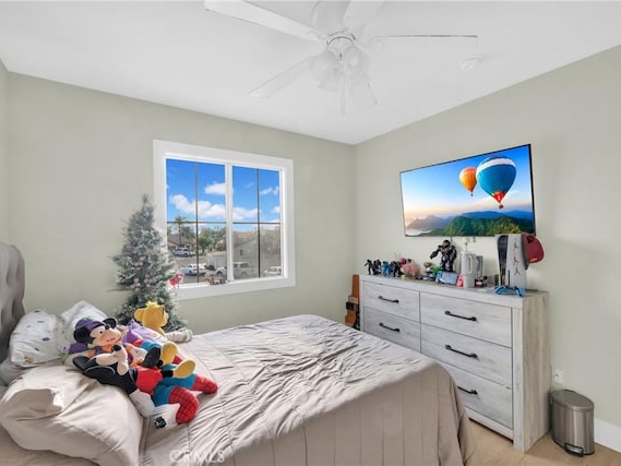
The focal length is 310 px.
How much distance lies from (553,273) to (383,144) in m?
2.12

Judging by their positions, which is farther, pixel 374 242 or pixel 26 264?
pixel 374 242

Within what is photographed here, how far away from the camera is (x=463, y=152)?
2.76 m

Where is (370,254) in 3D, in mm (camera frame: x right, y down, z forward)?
(743, 270, 3754)

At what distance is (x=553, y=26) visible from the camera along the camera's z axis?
66.7 inches

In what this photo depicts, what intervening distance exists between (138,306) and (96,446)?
1557mm

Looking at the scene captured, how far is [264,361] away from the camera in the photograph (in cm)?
180

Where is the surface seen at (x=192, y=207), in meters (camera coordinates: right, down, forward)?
(-1.15, -0.25, 3.05)

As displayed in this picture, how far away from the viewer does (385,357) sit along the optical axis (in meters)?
1.78

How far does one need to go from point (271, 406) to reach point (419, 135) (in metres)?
2.83

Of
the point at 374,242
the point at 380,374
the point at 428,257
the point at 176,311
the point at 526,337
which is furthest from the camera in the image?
the point at 374,242

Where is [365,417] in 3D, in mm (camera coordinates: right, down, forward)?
(244, 819, 1355)

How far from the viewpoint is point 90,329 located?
4.59ft

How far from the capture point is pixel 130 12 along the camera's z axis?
1.61m

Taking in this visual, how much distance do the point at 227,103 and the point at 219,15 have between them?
1100mm

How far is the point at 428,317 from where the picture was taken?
254 cm

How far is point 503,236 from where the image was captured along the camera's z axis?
2.21 m

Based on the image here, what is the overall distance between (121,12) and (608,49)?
9.48 feet

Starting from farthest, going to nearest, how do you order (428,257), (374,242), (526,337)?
(374,242) > (428,257) > (526,337)

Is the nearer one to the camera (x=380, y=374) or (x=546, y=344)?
(x=380, y=374)

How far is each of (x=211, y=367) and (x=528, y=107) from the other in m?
2.86

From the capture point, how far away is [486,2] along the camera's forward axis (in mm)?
1514

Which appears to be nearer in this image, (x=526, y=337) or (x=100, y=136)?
(x=526, y=337)
